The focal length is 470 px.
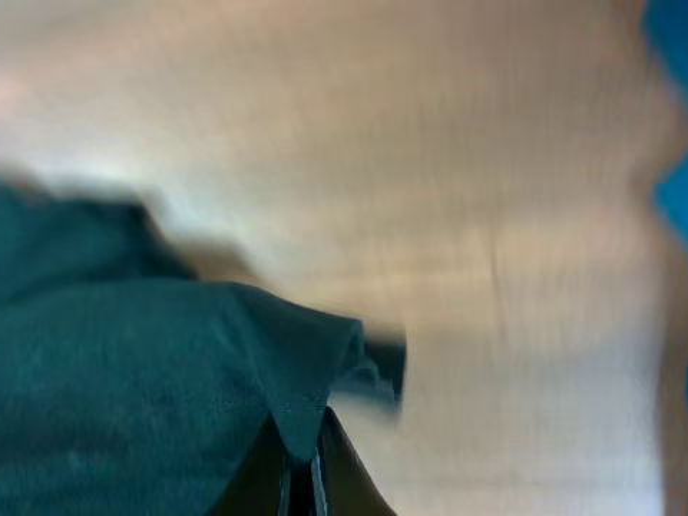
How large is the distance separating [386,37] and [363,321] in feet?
0.833

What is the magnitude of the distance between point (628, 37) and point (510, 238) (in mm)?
185

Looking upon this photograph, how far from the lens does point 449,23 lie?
0.414 meters

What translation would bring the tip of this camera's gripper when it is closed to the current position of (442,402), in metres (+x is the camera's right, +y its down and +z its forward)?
(0.083, 0.074, 0.266)

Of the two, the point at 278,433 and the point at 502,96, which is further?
the point at 502,96

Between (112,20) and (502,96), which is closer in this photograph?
(502,96)

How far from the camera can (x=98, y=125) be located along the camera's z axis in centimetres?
46.0

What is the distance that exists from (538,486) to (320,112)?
0.341m

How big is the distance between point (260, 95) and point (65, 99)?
0.744 ft

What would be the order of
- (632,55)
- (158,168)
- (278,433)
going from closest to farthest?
(278,433) → (632,55) → (158,168)

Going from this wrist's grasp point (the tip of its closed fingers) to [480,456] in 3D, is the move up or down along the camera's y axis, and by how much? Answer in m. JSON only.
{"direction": "down", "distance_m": 0.110}

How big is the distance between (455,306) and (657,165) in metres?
0.180

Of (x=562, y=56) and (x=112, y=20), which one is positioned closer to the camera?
(x=562, y=56)

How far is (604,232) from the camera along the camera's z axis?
0.363 metres

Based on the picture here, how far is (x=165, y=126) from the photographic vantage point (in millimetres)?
446

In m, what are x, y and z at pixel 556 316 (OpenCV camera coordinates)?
(0.155, 0.043, 0.358)

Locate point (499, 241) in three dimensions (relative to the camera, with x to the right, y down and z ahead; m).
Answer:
(0.120, -0.013, 0.375)

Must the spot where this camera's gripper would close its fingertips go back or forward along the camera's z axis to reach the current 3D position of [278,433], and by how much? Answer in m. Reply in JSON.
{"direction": "back", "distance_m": 0.017}

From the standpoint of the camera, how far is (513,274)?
0.368 m

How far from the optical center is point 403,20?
422 millimetres

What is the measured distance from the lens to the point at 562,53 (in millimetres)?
393

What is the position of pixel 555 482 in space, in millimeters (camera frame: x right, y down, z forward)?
(146, 157, 338)

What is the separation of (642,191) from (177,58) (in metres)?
0.430

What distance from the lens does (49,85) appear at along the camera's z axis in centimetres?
48.1

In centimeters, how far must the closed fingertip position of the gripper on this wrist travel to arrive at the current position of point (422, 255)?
29.9

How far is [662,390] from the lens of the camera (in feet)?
1.112

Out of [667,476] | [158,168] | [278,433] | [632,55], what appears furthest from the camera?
[158,168]
